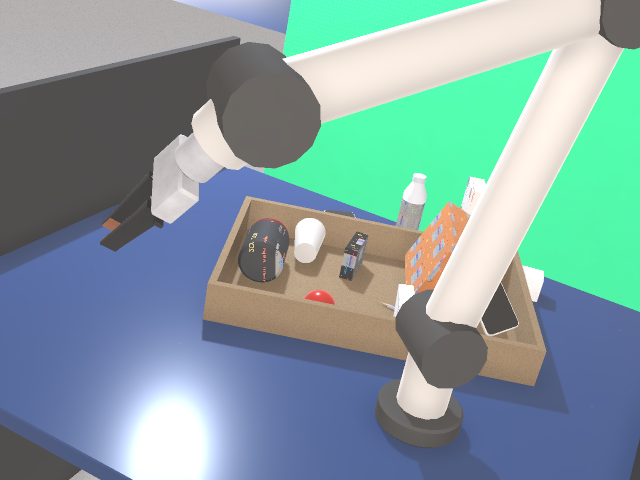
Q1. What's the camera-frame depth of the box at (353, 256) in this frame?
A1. 1.68 m

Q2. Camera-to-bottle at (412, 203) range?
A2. 1.91 m

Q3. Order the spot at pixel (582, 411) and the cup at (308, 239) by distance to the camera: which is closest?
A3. the spot at pixel (582, 411)

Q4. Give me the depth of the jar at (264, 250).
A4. 1.60 m

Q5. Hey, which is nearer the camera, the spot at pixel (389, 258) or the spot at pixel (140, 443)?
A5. the spot at pixel (140, 443)

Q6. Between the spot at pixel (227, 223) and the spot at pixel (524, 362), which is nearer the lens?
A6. the spot at pixel (524, 362)

